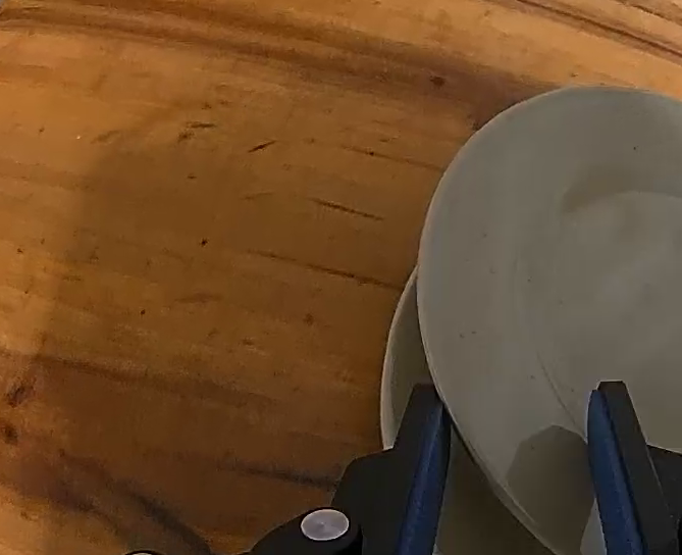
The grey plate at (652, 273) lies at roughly 150 mm from the camera.
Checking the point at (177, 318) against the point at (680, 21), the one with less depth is the point at (177, 318).
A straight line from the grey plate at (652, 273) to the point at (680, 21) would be 198 mm long.
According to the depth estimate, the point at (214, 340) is 169 mm from the camera.
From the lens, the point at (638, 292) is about 147 mm away.
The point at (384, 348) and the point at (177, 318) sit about 58 mm from each other.
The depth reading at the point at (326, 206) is 192 mm.
